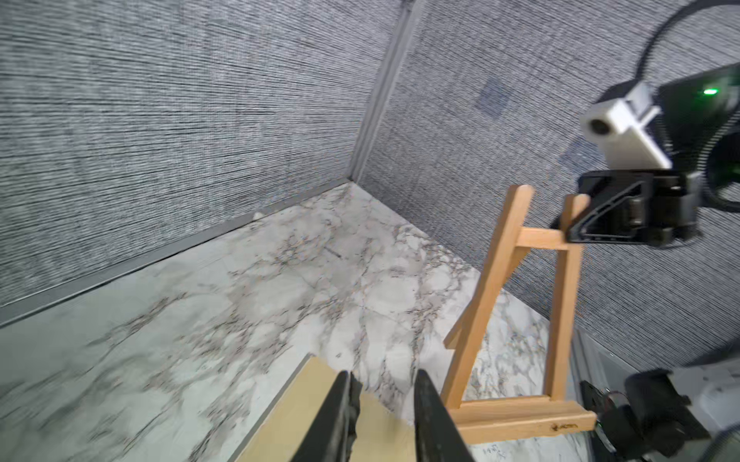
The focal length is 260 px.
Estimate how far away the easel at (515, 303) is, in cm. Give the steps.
Actual size: about 22.7 cm
Edge pixels: (512, 186), (519, 438)
Size in pixels = sqrt((519 - 512)^2 + (438 - 186)^2) = 252 px
Distance = focal length * actual size / size in pixels = 260 * 22.7 / 252 = 23.4 cm
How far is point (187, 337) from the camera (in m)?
0.311
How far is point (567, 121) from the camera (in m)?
0.564
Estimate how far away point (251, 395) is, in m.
0.296
